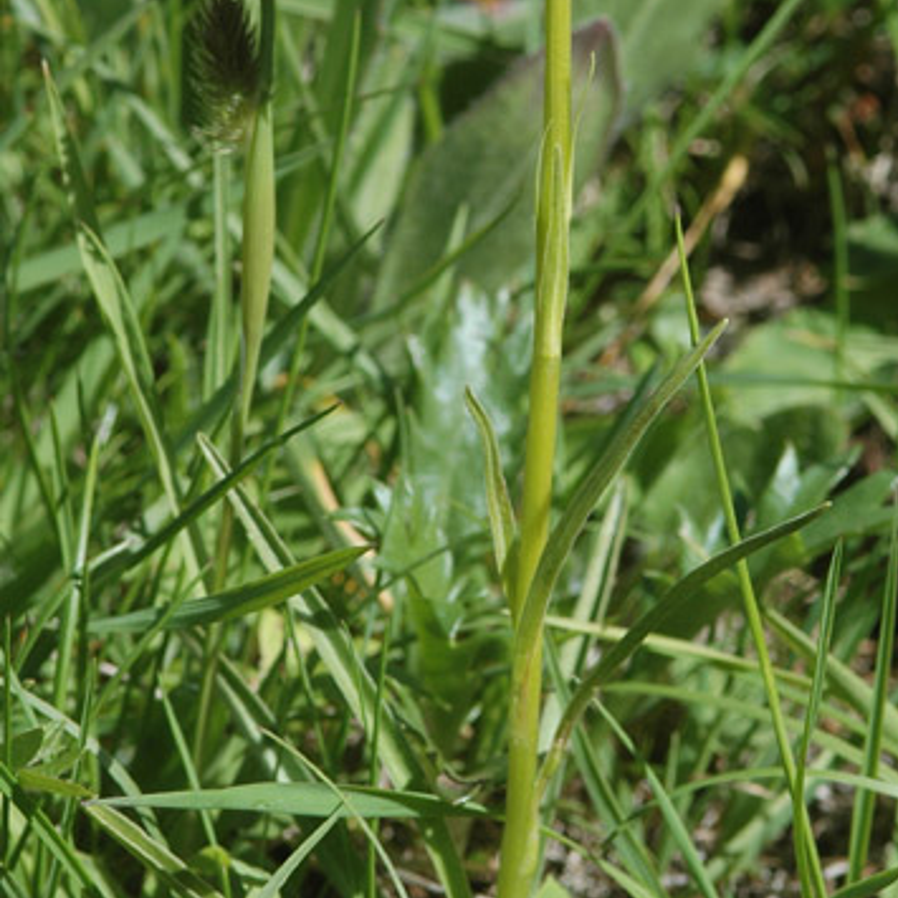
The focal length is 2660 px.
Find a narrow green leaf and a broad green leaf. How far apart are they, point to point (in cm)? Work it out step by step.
Narrow green leaf: at (117, 314), depth ≈ 32.1 cm
Broad green leaf: at (299, 803), depth ≈ 29.7 cm
Offset across the image ≈ 6.0 cm
Depth offset = 32.1 - 29.7 = 2.4 cm
Straight-line distance = √(offset across the image² + depth offset²) = √(6.0² + 2.4²) = 6.5 cm
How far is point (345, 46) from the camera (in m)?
0.402
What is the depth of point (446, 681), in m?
0.330
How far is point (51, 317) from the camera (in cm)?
40.6
